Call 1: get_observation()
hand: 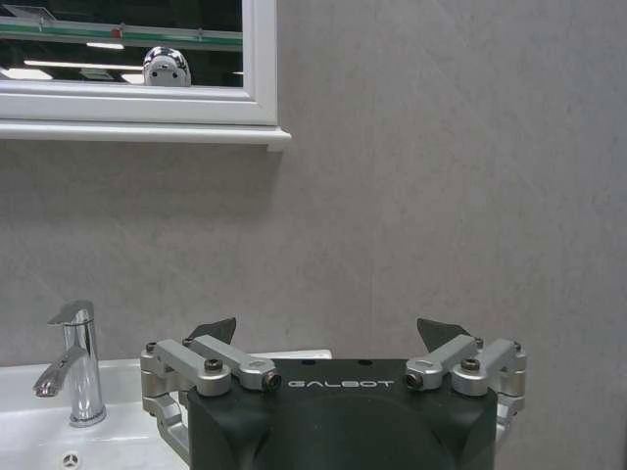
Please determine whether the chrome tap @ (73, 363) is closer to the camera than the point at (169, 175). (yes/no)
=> Yes
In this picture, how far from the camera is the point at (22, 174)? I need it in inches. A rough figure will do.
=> About 24 inches
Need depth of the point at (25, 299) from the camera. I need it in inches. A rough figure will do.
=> About 24 inches
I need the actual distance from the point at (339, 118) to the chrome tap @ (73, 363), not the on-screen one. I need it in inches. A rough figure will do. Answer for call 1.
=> About 22 inches
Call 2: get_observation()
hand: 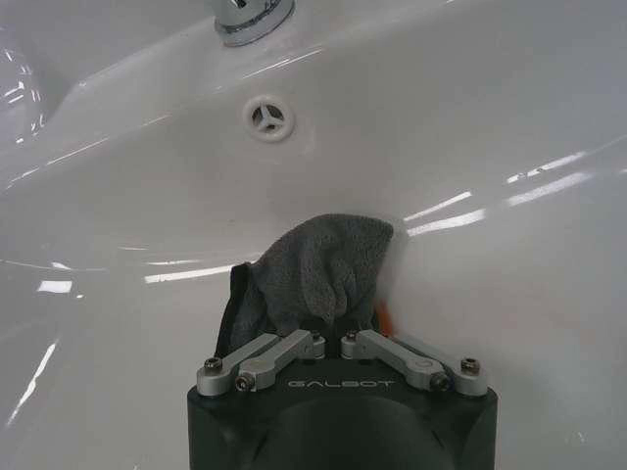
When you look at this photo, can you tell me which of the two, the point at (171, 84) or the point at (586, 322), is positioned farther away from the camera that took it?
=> The point at (171, 84)
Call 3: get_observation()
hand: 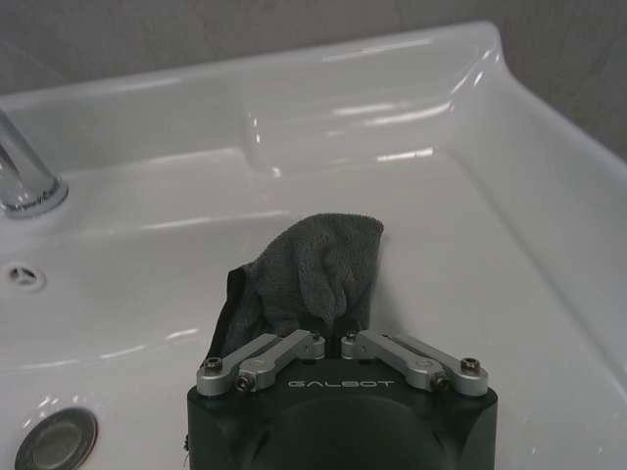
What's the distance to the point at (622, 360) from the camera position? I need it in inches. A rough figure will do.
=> About 8 inches
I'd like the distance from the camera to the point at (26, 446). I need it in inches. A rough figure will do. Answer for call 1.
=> About 21 inches
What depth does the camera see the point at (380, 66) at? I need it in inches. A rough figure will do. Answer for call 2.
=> About 7 inches
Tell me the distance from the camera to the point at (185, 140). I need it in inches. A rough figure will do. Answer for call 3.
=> About 13 inches
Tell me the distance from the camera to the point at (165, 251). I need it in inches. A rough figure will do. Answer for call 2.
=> About 11 inches
